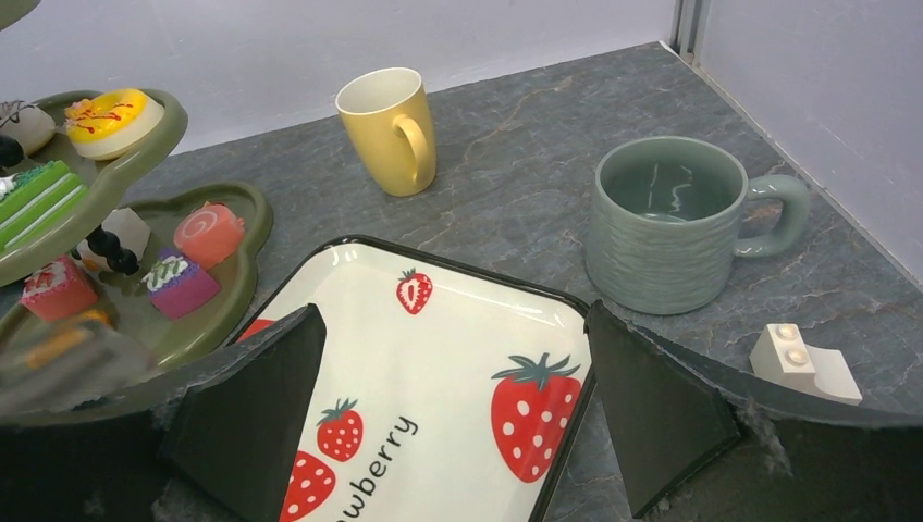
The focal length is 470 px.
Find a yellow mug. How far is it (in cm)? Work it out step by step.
Location: (389, 91)
Edge pixels: (374, 72), (404, 194)
Size in pixels = sqrt((404 - 374)**2 + (194 - 72)**2) = 126 px
Physical size ~ 11.8 cm
Depth = focal length * physical size / size in pixels = 470 * 11.8 / 126 = 44.0 cm
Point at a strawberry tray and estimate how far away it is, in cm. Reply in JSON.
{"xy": [453, 388], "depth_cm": 31.8}
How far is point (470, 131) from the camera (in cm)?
53.0
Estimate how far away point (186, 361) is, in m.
0.371
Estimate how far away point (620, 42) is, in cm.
61.2
